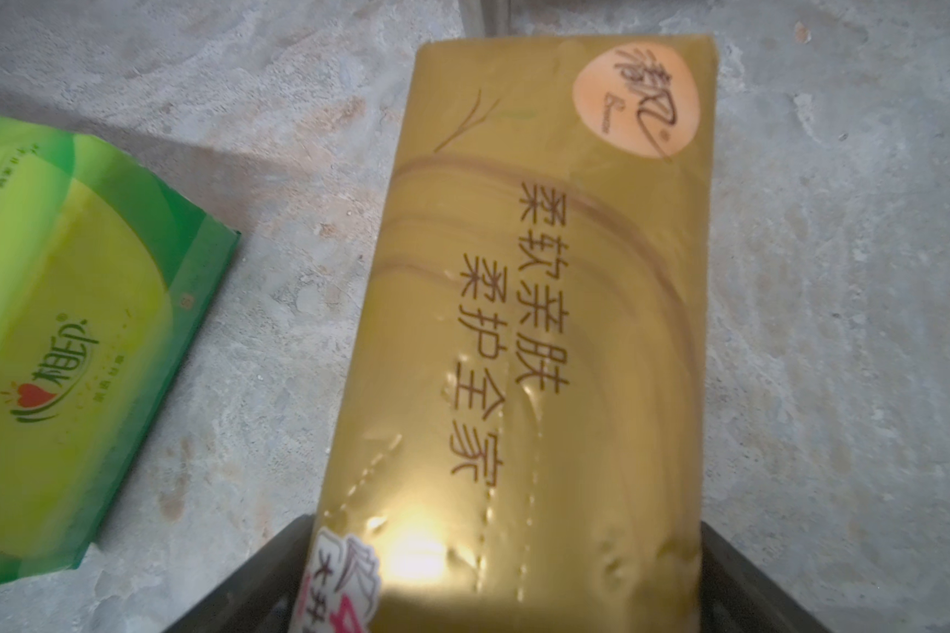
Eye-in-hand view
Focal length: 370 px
Q: Suppose someone at the camera is told the end gold pack near 511,494 is rightward of the green pack near 109,257. Were they told the truth?
A: yes
Q: In the camera's view, which direction should the gripper travel to reach the green pack near 109,257, right or left?
A: left
